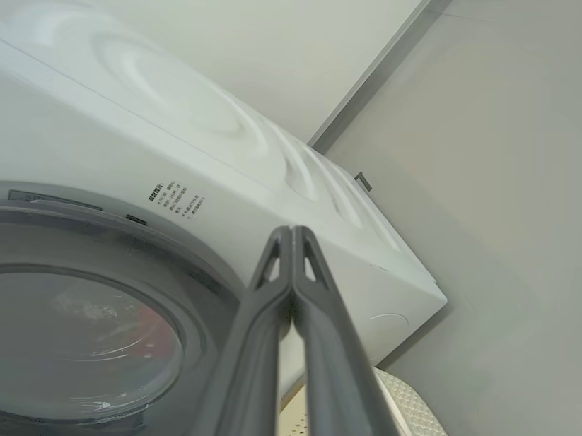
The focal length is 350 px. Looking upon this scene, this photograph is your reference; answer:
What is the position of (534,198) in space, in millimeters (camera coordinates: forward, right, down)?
(488, 337, -27)

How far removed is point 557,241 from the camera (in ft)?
1.46

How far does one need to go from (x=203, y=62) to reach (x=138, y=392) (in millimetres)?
650

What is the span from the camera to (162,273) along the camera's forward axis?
310 mm

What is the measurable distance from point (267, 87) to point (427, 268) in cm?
54.7

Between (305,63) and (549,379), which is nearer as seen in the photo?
(549,379)

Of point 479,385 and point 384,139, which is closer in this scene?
point 479,385

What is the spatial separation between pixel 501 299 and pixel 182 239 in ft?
1.35

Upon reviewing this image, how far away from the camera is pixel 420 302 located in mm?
473

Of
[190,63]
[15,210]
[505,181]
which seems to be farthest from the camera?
[190,63]

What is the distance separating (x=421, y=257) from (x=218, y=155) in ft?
1.31

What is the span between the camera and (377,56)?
85.3cm

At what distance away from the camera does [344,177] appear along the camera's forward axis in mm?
704

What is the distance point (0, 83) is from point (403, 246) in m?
0.52

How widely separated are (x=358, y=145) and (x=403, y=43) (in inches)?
12.42

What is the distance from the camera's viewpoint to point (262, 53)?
0.78 meters

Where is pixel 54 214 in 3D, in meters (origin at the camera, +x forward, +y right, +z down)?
(0.259, -0.182, -0.003)

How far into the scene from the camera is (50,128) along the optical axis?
24.3 cm

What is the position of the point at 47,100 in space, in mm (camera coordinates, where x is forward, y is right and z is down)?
(233, -172, -83)

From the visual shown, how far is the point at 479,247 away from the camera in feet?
1.71

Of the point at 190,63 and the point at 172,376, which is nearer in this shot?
the point at 172,376

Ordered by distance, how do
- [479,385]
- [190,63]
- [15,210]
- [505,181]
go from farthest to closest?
[190,63] > [505,181] > [479,385] > [15,210]

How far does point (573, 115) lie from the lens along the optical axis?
1.620 feet
